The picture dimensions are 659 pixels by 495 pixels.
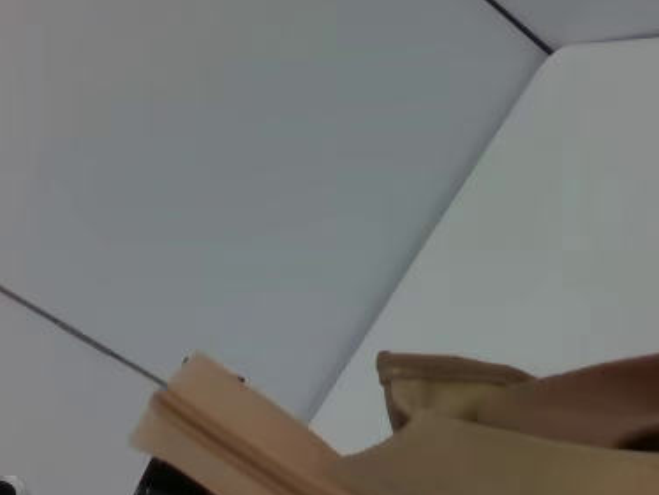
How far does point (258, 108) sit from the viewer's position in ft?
2.685

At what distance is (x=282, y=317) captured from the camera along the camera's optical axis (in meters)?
0.853

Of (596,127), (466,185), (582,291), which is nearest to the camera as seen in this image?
(582,291)

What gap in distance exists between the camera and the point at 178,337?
827 millimetres

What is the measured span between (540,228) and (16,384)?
0.395 metres

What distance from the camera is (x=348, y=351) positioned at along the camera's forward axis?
876 mm

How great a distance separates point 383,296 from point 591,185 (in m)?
0.229

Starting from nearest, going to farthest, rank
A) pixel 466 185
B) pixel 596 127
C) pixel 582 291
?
1. pixel 582 291
2. pixel 596 127
3. pixel 466 185

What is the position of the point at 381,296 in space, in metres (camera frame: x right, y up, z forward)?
(0.043, -0.041, 0.879)

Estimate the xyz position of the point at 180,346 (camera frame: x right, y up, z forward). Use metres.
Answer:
(-0.115, -0.076, 0.829)

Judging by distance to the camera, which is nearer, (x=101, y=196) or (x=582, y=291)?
(x=582, y=291)

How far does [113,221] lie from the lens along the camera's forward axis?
0.795 metres

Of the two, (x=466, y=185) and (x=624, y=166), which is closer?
(x=624, y=166)

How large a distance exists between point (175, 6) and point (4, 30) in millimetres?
122

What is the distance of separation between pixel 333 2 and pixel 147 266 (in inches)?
9.82

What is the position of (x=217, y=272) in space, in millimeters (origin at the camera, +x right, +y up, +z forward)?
(-87, -19, 829)

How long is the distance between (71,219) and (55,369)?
112 millimetres

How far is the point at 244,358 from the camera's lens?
2.783 feet

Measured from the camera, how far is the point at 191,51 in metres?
0.795

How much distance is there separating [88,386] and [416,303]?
256 millimetres

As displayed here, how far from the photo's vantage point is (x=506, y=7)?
0.867 meters

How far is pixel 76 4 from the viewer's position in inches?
30.05
